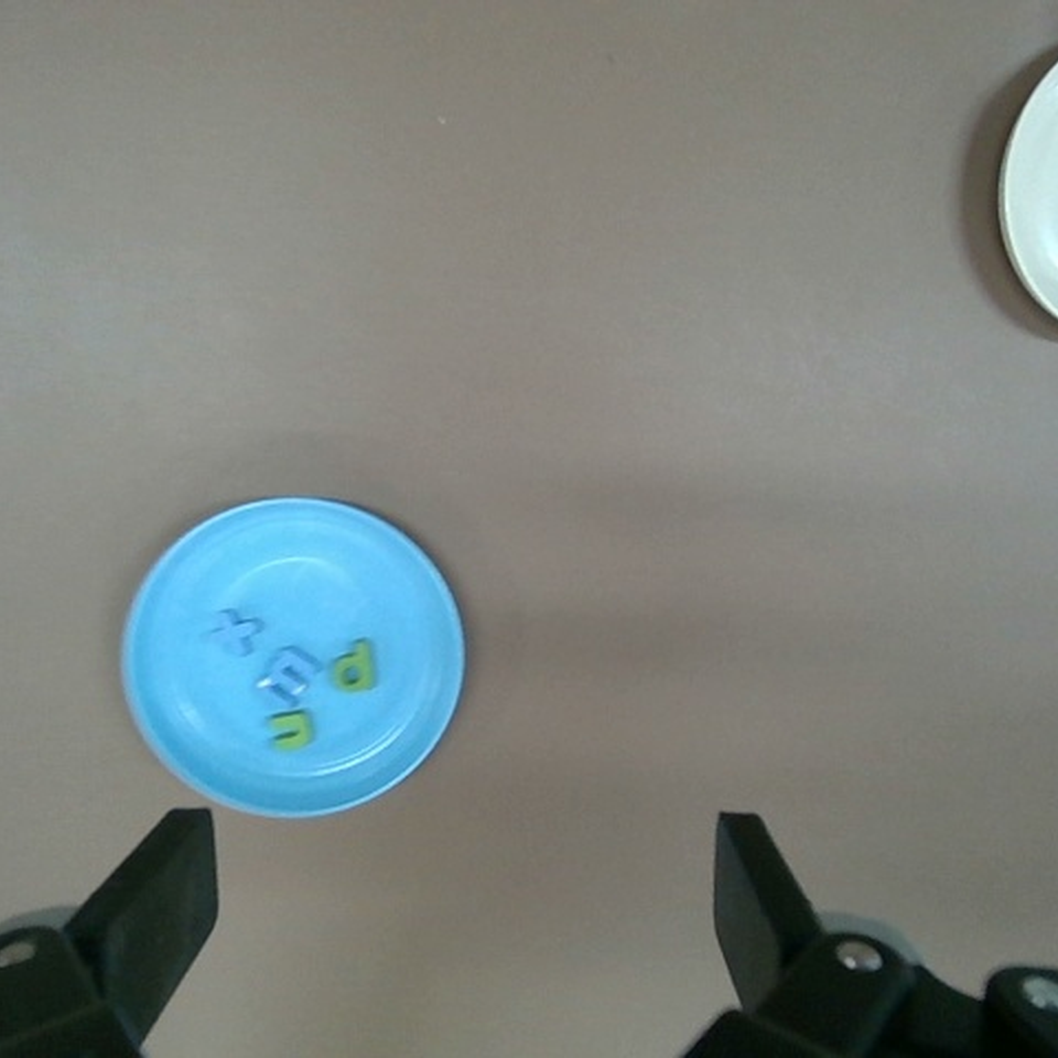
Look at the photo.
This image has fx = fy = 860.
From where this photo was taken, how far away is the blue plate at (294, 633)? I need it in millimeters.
Maybe 536 millimeters.
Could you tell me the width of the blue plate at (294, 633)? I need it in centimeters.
20.2 centimeters wide.
